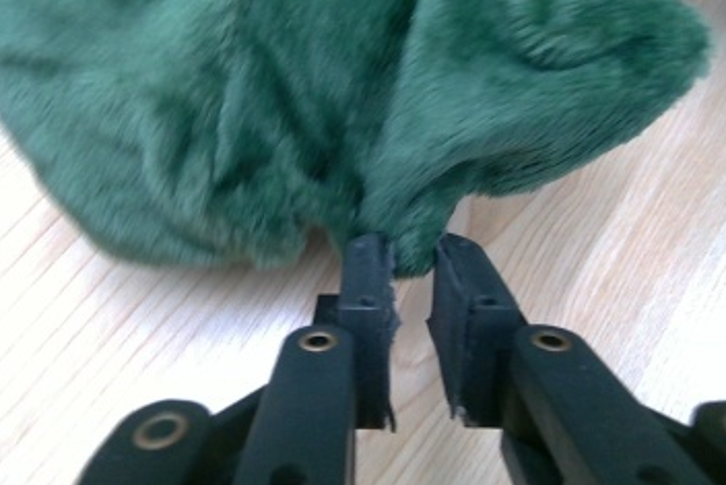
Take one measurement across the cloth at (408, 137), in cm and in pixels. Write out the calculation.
Actual size ≈ 13.1 cm
Edges: (13, 137), (632, 137)
Size in the image = 632 - 13 = 619 px
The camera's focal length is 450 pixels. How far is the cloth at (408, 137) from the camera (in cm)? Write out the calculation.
Distance = focal length · actual size / size in the image = 450 · 13.1 / 619 = 9.5 cm
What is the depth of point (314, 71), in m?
0.106
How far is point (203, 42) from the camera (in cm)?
10.0
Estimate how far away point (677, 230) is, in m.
0.147
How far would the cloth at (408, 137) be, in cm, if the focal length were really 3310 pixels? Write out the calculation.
Distance = focal length · actual size / size in the image = 3310 · 13.1 / 619 = 70.1 cm
